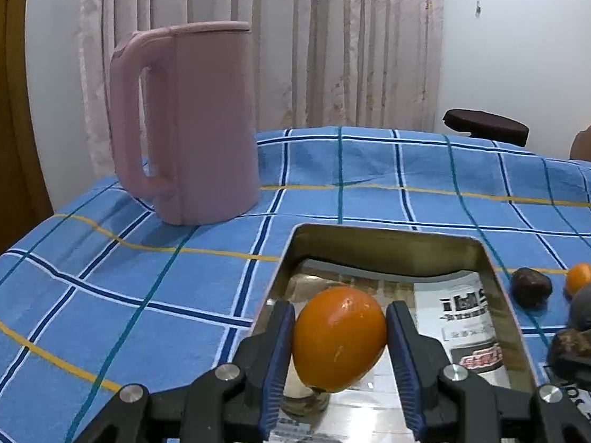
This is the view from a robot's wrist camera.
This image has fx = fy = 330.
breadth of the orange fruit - 1.5 inches.
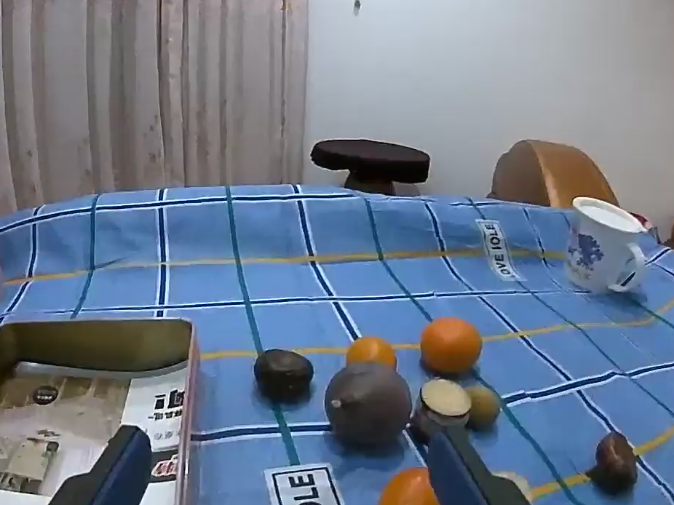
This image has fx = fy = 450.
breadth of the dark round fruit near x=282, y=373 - 1.5 inches.
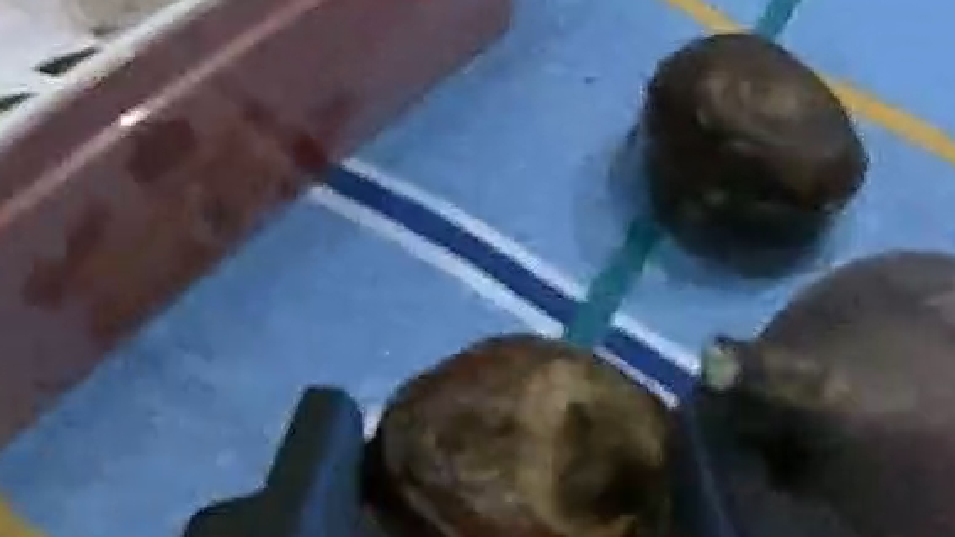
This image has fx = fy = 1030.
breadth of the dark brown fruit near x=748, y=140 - 1.5 inches.
